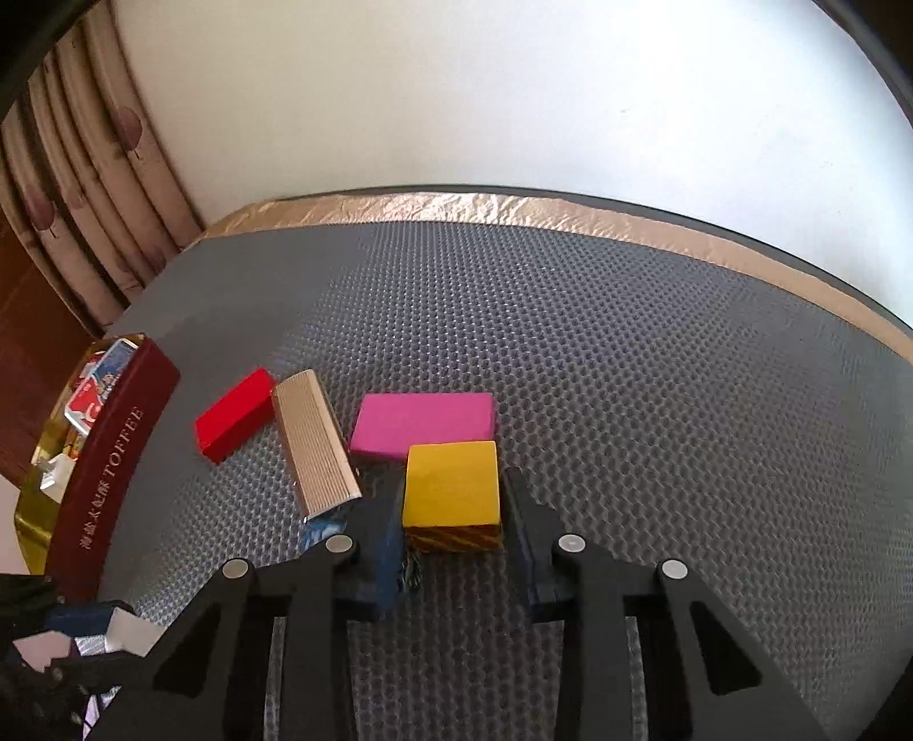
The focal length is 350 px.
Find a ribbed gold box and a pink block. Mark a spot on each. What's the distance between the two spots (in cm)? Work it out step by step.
Ribbed gold box: pixel (314, 445), depth ≈ 14.0 cm
Pink block: pixel (423, 422), depth ≈ 13.9 cm
Gap across the image ≈ 4.8 cm
Depth gap = 14.0 - 13.9 = 0.1 cm
Total distance = √(gap across the image² + depth gap²) = √(4.8² + 0.1²) = 4.8 cm
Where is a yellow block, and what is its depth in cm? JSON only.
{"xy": [451, 485], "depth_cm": 10.3}
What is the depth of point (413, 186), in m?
0.417
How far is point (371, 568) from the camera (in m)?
0.071
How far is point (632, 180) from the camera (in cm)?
31.4
